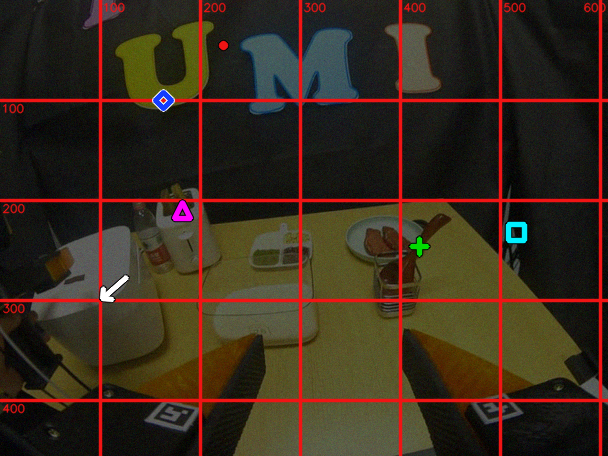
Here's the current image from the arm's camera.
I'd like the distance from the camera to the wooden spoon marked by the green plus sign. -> Looks like 468 mm.
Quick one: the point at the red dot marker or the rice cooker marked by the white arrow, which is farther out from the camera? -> That's the point at the red dot marker.
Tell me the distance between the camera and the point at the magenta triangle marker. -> Somewhere near 668 mm.
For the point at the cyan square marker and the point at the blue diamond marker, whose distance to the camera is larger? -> The point at the cyan square marker is more distant.
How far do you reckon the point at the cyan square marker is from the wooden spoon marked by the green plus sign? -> roughly 683 mm
